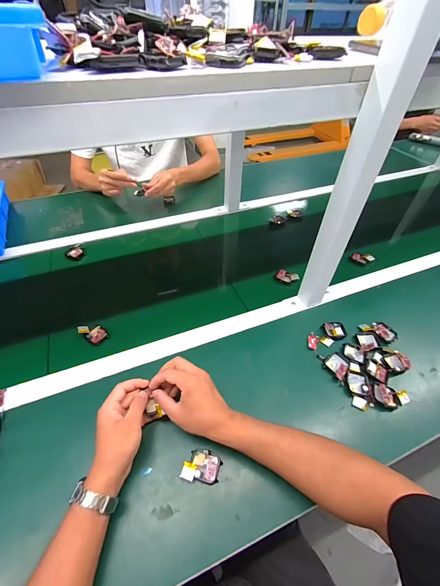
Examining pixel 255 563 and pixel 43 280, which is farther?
pixel 43 280

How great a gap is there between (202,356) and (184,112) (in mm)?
386

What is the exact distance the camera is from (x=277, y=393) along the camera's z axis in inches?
18.31

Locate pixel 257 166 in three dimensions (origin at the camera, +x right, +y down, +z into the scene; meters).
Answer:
(0.169, -0.571, 1.205)

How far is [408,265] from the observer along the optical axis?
1.177 m

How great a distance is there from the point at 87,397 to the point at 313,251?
0.487 metres

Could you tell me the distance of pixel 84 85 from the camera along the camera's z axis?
0.773ft

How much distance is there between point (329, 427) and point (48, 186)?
95.42 inches

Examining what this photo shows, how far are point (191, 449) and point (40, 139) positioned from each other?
17.10 inches

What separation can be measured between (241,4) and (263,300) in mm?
608

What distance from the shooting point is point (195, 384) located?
379 mm

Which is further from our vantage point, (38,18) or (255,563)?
(255,563)

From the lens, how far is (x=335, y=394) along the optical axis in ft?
1.534

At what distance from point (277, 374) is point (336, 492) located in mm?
190

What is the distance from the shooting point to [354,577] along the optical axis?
74.8 cm

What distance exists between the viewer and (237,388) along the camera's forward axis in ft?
1.564

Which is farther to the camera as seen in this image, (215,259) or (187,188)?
(215,259)

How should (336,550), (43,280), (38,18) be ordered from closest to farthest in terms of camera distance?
1. (38,18)
2. (336,550)
3. (43,280)

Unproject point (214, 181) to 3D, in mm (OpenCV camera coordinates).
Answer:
(-22, -427, 1019)

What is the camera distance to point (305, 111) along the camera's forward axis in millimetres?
339

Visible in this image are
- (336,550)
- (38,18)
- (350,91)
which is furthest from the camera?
(336,550)

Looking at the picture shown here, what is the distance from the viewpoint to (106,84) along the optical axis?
241 mm

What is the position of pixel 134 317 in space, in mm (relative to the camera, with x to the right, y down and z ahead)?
(-186, 53, 582)
